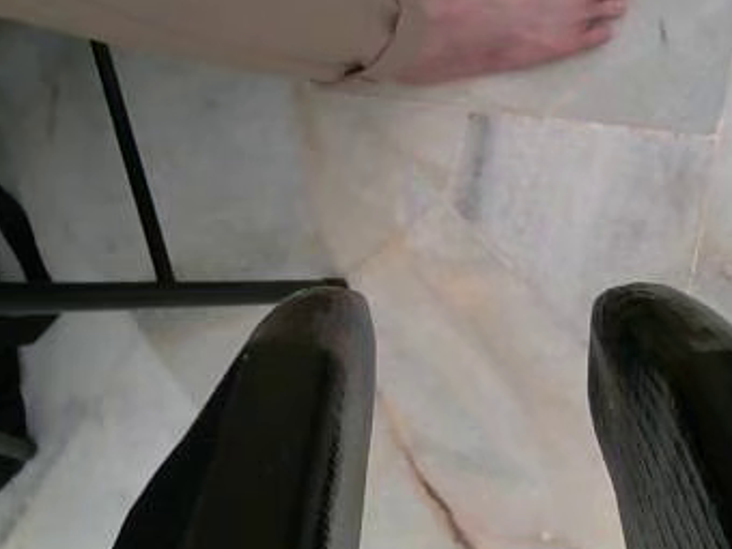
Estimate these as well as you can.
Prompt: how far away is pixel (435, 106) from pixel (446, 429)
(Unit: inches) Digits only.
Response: 11

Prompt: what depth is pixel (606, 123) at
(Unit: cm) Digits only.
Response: 69

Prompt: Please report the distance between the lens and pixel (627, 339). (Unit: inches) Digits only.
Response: 3

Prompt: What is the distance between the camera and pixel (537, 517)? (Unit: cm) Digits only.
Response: 69

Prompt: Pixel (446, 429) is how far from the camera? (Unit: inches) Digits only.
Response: 29

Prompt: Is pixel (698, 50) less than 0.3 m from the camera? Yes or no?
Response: no

